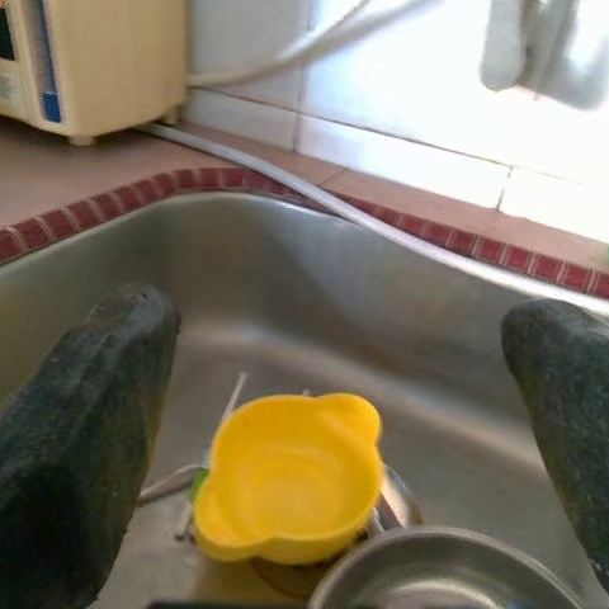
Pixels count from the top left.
Estimate the yellow cup's real width, not how big it looks in the image. In cm, please.
11.0 cm
The metal bowl from the yellow cup, distance in cm?
10.2 cm
Give the depth of the metal bowl relative to the camera. In cm, please.
29.3 cm
